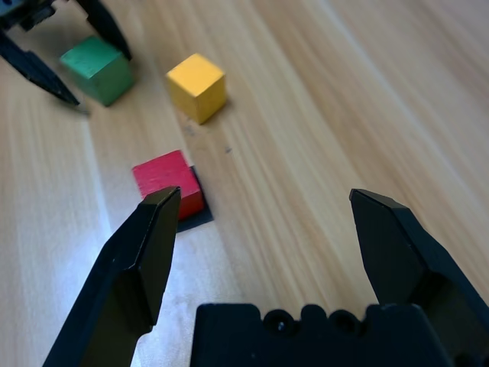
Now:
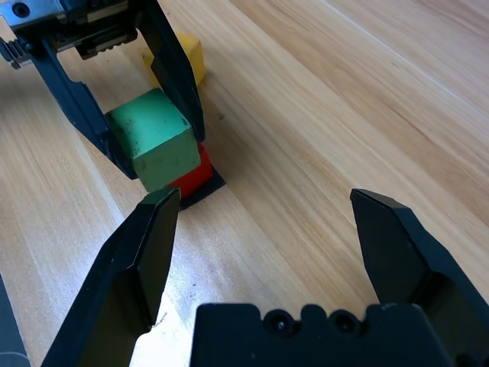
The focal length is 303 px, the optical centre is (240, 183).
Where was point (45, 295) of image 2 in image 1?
[20, 285]
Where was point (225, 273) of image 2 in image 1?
[188, 308]
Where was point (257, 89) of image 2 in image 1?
[269, 130]
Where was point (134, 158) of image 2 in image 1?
moved
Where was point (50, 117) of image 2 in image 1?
[70, 110]
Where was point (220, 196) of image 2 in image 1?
[204, 231]
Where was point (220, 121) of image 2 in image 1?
[225, 155]
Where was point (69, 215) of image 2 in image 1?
[61, 213]
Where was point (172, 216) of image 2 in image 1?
on the gripper
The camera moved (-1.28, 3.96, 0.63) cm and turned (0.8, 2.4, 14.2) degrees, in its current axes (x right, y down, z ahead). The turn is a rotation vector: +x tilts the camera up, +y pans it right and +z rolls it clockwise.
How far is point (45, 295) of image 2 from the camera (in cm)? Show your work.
Same point in image 1: (20, 285)
Lens distortion: small
Without the rotation = (20, 285) rotated by (-0.8, -2.4, -14.2) degrees = (33, 347)
Shift in y = 347 - 295 = 52 px
Pixels from centre = 347 - 183 = 164 px
Depth = (focal length * move down - pixels from centre * move ahead) / shift = (303 * 3.96 - 164 * 0.63) / 52 = (1199.88 - 103.32) / 52 = 1096.56 / 52 = 21.1 cm
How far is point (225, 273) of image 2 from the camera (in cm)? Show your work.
Same point in image 1: (188, 308)
Lens distortion: small
Without the rotation = (188, 308) rotated by (-0.8, -2.4, -14.2) degrees = (208, 324)
Shift in y = 324 - 273 = 51 px
Pixels from centre = 324 - 183 = 141 px
Depth = (focal length * move down - pixels from centre * move ahead) / shift = (303 * 3.96 - 141 * 0.63) / 51 = (1199.88 - 88.83) / 51 = 1111.05 / 51 = 21.8 cm
